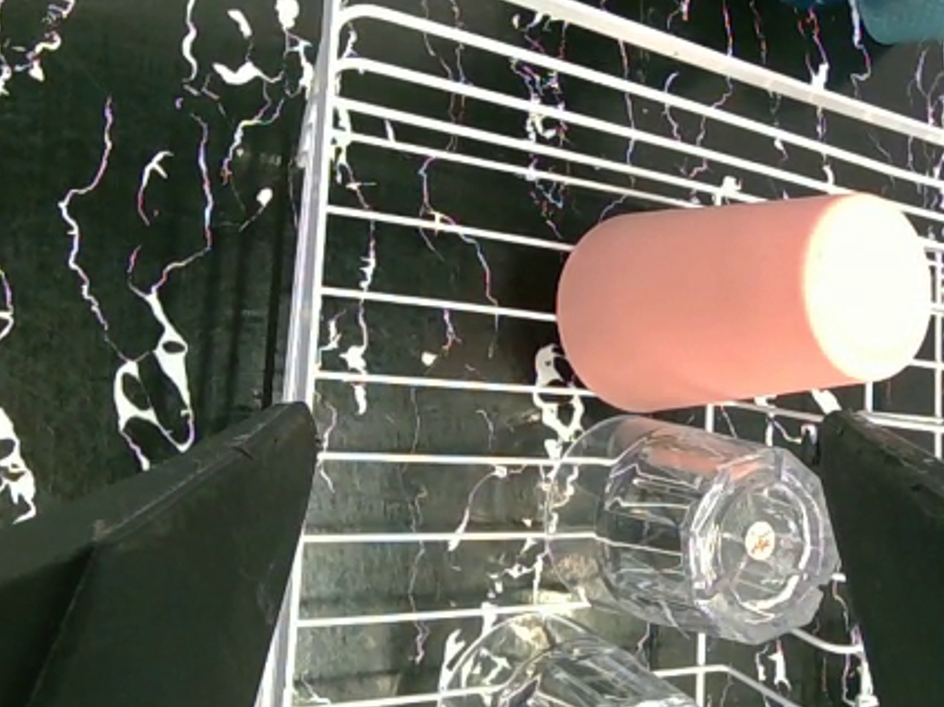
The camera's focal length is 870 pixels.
<question>is the salmon-pink tumbler left of the jaws</question>
<answer>Nope.</answer>
<question>How far is the salmon-pink tumbler beyond where the jaws currently end, along the gripper axis?</question>
<answer>116 millimeters.</answer>
